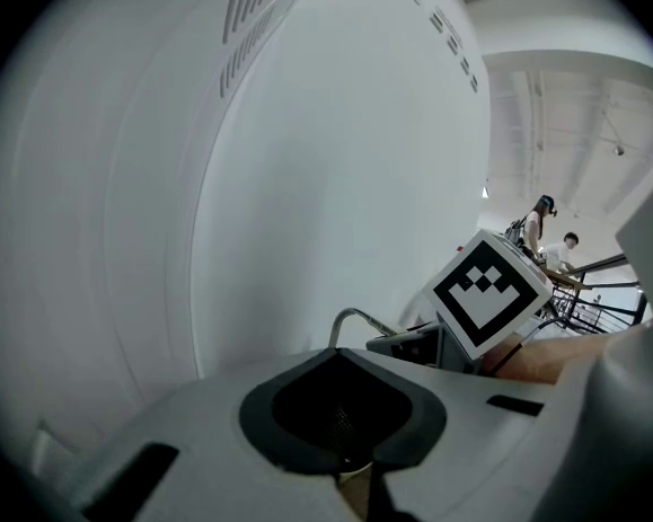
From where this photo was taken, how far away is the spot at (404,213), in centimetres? Approx. 41.1 cm
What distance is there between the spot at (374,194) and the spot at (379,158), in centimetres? Approx. 7.8 cm
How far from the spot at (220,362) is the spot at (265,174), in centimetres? Approx. 33.3 cm
